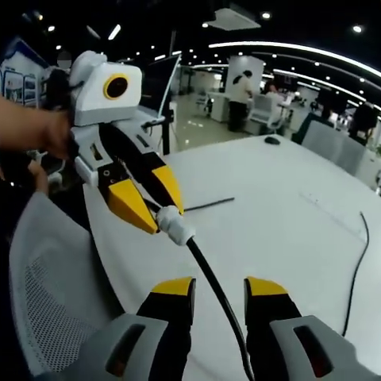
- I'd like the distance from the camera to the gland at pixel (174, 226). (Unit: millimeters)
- 118 millimeters
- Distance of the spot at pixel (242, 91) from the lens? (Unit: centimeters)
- 280.5 centimeters
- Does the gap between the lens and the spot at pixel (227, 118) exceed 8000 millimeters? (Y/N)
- N
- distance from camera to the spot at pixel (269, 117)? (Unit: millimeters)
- 2455 millimeters
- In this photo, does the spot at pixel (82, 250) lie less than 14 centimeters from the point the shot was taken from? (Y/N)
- N
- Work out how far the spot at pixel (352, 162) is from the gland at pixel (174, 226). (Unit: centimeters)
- 116.0 centimeters
